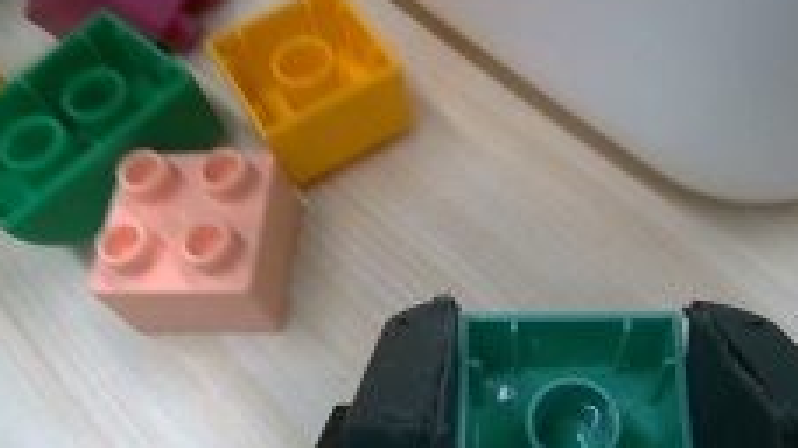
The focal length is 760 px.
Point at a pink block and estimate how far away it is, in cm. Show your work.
Pixel: (194, 246)
Edges: (99, 239), (295, 239)
Apparent span = 295 − 99 = 196 px
Physical span ≈ 3.6 cm
Depth = focal length × physical span / apparent span = 760 × 3.6 / 196 = 14.0 cm
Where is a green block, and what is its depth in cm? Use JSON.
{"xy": [106, 99], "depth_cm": 16.5}
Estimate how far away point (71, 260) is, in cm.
16.7
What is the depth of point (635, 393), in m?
0.106
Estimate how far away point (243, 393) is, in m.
0.151
